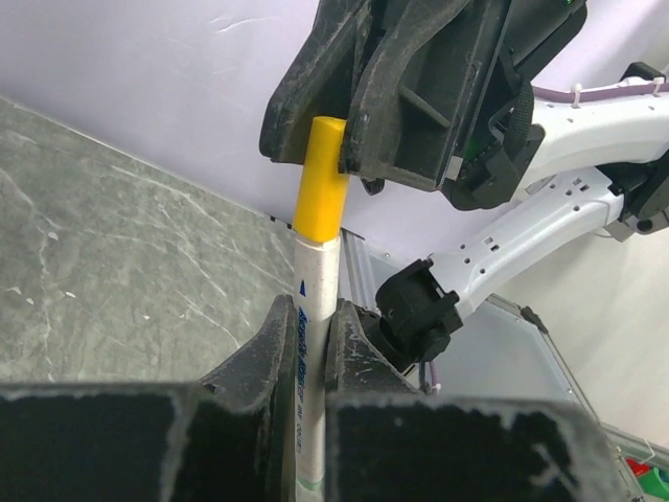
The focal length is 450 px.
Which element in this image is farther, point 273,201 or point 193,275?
point 273,201

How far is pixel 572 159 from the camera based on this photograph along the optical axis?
342 mm

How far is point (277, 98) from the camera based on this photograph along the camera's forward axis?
10.0 cm

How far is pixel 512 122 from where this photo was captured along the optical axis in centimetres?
28.2

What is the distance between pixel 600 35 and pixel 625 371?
38.41 inches

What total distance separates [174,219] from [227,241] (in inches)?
2.77

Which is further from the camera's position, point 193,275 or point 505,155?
point 193,275

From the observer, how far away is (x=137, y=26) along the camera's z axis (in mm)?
563

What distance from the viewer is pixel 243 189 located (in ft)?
2.329

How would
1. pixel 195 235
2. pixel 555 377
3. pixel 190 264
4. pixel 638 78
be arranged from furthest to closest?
1. pixel 555 377
2. pixel 195 235
3. pixel 190 264
4. pixel 638 78

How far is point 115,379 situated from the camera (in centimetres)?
36.8

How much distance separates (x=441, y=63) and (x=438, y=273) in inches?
12.92

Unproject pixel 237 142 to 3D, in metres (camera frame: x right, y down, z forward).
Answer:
(-0.142, -0.158, 0.663)

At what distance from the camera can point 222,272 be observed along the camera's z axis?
0.535 m

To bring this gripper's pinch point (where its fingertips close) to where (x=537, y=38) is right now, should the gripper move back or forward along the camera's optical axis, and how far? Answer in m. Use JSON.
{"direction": "forward", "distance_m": 0.087}

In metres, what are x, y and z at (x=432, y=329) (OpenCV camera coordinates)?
(0.099, 0.080, 0.455)

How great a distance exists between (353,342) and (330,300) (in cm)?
2.1

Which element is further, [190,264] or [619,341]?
[619,341]

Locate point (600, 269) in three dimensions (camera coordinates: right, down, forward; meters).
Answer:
(0.598, 0.041, 1.000)

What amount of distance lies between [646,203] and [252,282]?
0.423 meters

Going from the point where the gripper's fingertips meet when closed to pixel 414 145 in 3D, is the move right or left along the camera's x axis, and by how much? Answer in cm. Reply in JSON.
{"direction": "right", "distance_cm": 3.1}

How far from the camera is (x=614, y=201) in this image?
1.381ft

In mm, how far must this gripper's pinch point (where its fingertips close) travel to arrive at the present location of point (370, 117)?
72

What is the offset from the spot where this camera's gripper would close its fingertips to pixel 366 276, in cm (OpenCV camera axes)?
(5.4, 2.2, 56.2)

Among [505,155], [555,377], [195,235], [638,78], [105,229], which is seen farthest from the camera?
[555,377]

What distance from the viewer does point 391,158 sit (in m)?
0.132

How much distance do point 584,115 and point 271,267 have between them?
396 millimetres
